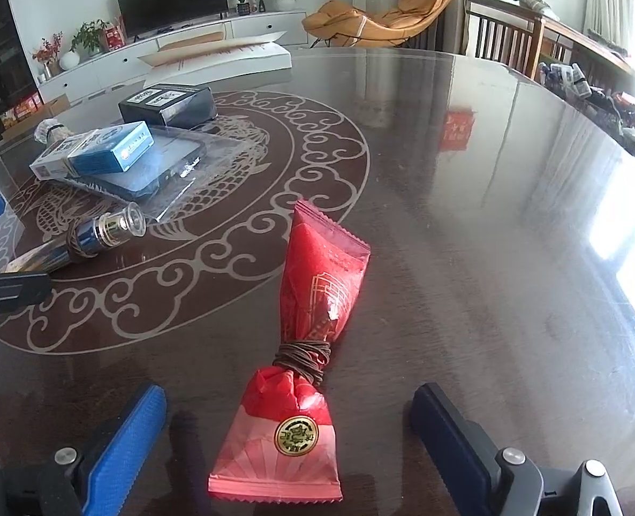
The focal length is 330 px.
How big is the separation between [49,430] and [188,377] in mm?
81

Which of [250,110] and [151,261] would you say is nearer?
[151,261]

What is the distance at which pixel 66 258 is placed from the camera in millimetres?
159

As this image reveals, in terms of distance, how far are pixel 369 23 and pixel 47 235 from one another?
197.6 cm

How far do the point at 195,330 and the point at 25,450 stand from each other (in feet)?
0.374

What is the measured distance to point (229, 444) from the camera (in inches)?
3.39

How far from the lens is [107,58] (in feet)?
6.602

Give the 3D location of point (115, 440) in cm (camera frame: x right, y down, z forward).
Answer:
(-5.4, 4.9, 6.7)

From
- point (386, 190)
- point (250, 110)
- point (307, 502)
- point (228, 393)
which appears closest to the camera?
point (307, 502)

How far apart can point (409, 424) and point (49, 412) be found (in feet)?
0.545

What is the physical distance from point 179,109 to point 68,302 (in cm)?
19.7

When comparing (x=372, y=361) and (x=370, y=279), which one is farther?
(x=370, y=279)

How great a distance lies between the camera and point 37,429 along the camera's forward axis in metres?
0.099

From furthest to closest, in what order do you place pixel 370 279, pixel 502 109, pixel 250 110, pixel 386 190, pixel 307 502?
pixel 502 109 → pixel 250 110 → pixel 386 190 → pixel 370 279 → pixel 307 502

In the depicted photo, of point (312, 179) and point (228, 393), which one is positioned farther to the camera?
point (312, 179)

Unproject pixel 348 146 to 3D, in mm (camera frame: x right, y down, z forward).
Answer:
(26, -88, 249)

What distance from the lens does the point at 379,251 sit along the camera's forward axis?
0.564 feet

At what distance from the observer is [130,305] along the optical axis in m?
0.150

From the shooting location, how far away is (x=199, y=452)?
0.103 m

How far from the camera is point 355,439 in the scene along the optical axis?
10.9 cm

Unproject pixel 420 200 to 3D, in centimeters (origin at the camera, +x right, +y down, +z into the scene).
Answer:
(6.6, -3.7, 20.2)

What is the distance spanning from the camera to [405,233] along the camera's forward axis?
0.182m

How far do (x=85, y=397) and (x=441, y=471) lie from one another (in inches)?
5.95
